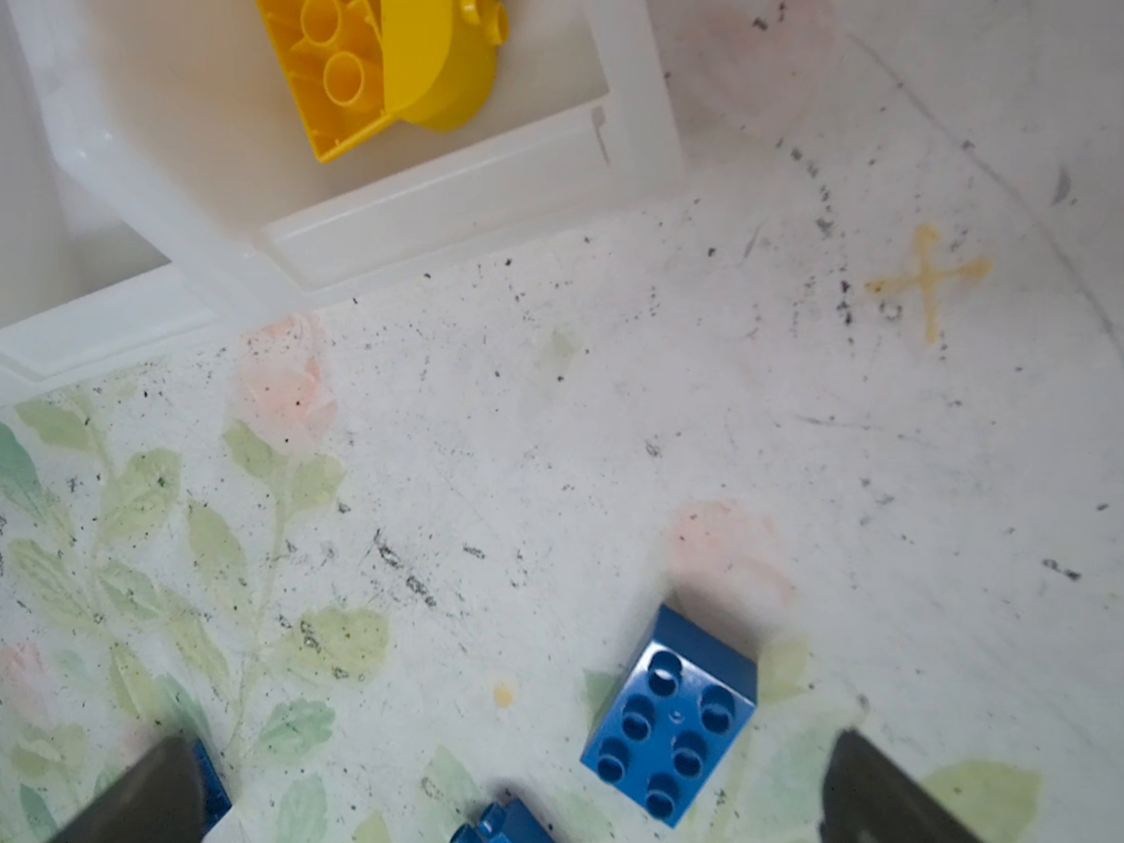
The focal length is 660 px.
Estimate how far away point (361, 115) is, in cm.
18.4
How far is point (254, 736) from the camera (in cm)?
27.2
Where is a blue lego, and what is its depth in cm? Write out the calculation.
Location: (672, 716)
Edges: (623, 793), (720, 639)
Size in pixels = √((720 − 623)² + (793 − 639)²) = 182 px
Real size ≈ 5.1 cm
Distance from the camera = focal length × real size ÷ size in pixels = 660 × 5.1 ÷ 182 = 18.5 cm
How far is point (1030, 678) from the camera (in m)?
0.169
